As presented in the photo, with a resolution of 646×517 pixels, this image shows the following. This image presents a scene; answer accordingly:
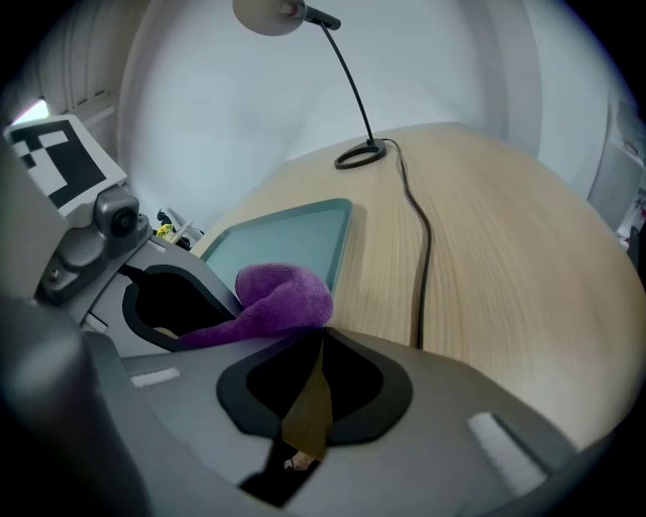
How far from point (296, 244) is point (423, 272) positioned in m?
0.155

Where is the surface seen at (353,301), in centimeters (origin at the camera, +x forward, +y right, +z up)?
(12.4, 2.5, -3.8)

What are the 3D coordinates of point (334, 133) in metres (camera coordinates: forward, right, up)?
(0.615, 0.051, 0.591)

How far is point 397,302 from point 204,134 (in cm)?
134.7

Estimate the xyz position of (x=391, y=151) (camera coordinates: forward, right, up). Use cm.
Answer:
(32.6, 17.2, 26.8)

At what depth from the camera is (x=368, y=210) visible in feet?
0.653

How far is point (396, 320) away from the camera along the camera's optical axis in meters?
0.100

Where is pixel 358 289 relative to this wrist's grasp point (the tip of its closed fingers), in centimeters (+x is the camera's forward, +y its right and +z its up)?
(2.3, 3.7, 2.4)

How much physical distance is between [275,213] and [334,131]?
0.626 meters

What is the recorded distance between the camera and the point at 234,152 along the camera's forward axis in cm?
77.7

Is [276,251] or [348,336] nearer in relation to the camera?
[348,336]

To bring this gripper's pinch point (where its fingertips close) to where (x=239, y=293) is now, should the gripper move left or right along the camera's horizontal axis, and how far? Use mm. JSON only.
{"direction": "left", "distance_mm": 65}

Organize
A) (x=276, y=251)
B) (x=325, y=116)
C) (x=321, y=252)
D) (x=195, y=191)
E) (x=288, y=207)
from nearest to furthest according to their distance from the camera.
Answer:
1. (x=321, y=252)
2. (x=276, y=251)
3. (x=288, y=207)
4. (x=325, y=116)
5. (x=195, y=191)

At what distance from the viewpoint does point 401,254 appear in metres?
0.134

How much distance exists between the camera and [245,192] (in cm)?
98.8

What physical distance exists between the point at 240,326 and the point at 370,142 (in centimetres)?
52.1

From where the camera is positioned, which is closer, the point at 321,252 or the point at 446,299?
the point at 446,299

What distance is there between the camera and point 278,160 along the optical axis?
77.2 centimetres

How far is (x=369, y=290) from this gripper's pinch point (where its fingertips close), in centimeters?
5.5

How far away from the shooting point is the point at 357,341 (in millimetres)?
81

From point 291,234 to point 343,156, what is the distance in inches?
12.77

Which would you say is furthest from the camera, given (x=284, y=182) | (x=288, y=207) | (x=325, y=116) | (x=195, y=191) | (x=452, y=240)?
(x=195, y=191)

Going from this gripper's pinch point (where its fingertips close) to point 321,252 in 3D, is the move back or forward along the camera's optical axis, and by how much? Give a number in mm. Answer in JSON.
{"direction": "forward", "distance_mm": 69}

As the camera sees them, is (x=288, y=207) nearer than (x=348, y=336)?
No

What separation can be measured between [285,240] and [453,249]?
0.208 meters

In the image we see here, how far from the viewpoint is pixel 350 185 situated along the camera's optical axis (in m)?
0.273

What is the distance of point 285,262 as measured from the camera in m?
0.191
